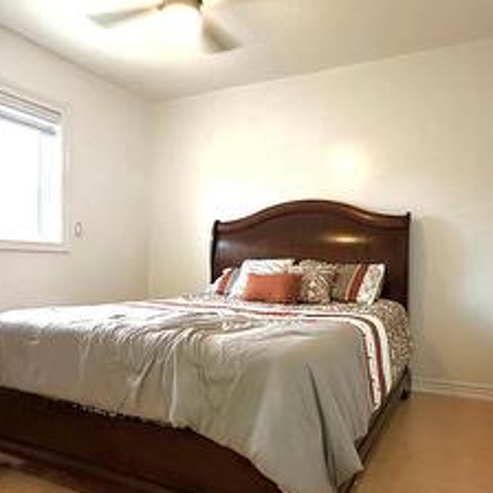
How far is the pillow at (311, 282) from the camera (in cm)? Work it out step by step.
Opposite edges: (313, 260), (313, 304)
True size ≈ 29.8 cm
Size in the image = 304 − 260 = 44 px
Focal length ≈ 460 px
Depth = focal length × true size ÷ size in the image = 460 × 29.8 ÷ 44 = 311.5 cm
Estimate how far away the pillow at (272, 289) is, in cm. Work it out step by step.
Opposite edges: (243, 289), (301, 288)
True size ≈ 37.5 cm
Size in the image = √((301 − 243)² + (289 − 288)²) = 58 px
Depth = focal length × true size ÷ size in the image = 460 × 37.5 ÷ 58 = 297.4 cm
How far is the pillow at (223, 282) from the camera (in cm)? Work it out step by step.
Opposite edges: (233, 266), (215, 295)
True size ≈ 26.2 cm
Size in the image = √((233 − 215)² + (295 − 266)²) = 34 px
Depth = focal length × true size ÷ size in the image = 460 × 26.2 ÷ 34 = 354.5 cm
